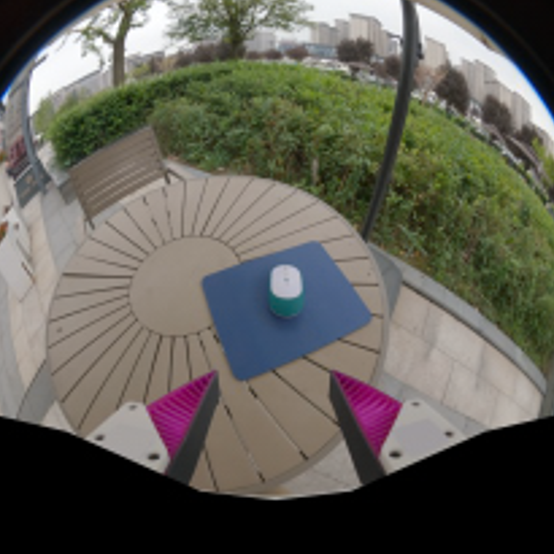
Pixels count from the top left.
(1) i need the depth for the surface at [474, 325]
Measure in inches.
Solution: 46.5 in
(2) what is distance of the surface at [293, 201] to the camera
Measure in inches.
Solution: 23.4 in
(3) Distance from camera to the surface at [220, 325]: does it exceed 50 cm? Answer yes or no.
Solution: no
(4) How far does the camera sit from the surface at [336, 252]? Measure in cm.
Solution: 49.0 cm
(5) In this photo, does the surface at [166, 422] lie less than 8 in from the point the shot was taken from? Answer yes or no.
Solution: yes
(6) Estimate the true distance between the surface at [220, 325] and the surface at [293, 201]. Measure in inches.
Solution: 14.9 in
